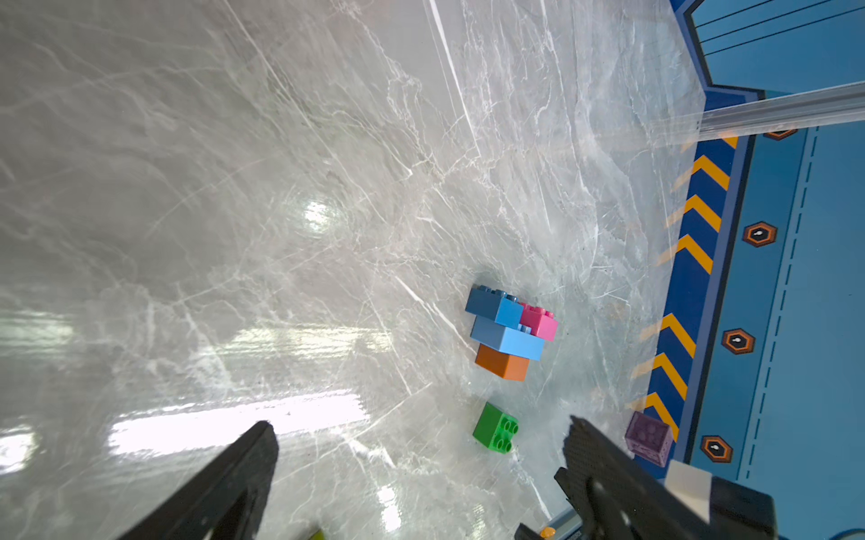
- Estimate the green brick at pixel (497, 428)'s real width, not how big it looks in the image. Give it in cm. Reply in plain English.
- It's about 4 cm across.
- how far the green brick at pixel (497, 428) from the light-blue lego brick at pixel (512, 342)
Give it in cm. Reply in plain English.
- That's roughly 8 cm.
- What's the z-distance of the light-blue lego brick at pixel (512, 342) from the camera? Give it in cm. Reply in plain English.
- Estimated at 25 cm.
